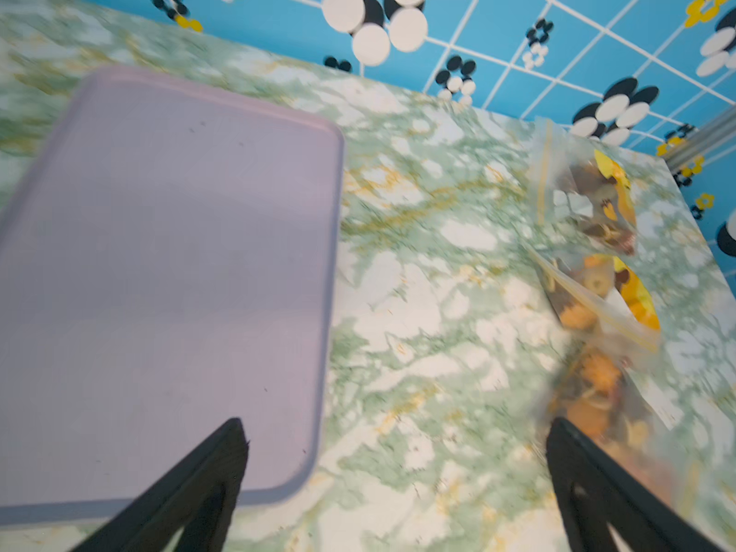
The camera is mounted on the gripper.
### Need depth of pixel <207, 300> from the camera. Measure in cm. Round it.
30

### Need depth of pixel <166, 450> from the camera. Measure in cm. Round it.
26

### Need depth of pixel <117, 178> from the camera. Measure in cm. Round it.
33

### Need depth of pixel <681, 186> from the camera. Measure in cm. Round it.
66

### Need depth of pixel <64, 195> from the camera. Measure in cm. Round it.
31

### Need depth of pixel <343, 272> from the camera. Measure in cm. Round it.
34

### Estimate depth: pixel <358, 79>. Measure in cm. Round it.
47

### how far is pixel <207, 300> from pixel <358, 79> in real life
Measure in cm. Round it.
37

